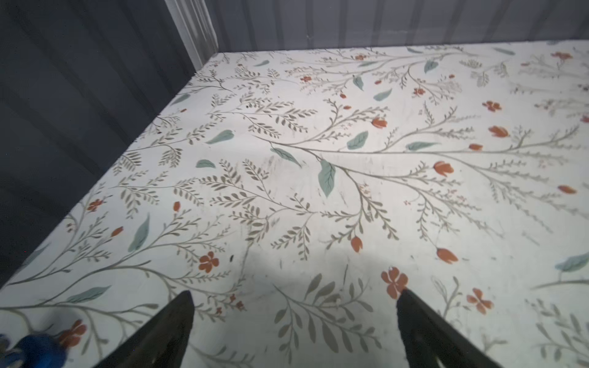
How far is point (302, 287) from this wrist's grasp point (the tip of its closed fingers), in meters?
0.042

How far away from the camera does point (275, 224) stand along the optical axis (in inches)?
6.39

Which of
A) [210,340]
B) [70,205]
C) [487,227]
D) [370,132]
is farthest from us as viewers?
[70,205]

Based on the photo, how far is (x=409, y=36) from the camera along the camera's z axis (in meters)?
0.347

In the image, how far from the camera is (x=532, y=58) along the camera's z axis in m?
0.257

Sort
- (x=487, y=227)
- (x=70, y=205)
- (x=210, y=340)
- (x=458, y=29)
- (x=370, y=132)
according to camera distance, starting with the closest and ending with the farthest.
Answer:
(x=210, y=340) < (x=487, y=227) < (x=370, y=132) < (x=70, y=205) < (x=458, y=29)

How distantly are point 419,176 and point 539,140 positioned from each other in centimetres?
11.5

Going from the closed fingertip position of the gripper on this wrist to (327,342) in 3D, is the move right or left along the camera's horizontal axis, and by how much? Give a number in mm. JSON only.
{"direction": "right", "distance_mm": 19}

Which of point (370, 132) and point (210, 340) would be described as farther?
point (370, 132)

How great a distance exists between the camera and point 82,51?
23.6 centimetres

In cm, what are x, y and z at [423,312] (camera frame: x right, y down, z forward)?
(4.9, 4.5, 7.8)

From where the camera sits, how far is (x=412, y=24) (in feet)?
1.093

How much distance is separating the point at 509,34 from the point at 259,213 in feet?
1.498

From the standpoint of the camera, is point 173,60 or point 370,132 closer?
point 370,132

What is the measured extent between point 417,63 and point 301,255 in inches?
11.47

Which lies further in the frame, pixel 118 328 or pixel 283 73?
pixel 283 73

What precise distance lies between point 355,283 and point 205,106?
0.266 meters

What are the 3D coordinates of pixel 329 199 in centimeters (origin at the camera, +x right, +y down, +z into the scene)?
(2.9, 1.2, 17.0)

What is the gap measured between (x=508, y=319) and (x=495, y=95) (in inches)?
8.65

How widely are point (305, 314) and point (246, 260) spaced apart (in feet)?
0.172

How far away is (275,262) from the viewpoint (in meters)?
0.145

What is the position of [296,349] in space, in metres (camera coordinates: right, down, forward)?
(0.001, 0.086, 0.115)

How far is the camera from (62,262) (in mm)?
164

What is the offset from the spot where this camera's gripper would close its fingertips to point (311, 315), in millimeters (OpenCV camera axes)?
(11, 23, 30)

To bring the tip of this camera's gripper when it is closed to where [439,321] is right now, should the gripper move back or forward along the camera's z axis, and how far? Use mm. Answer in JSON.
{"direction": "back", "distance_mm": 21}

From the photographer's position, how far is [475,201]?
0.155 metres

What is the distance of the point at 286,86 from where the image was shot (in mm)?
284
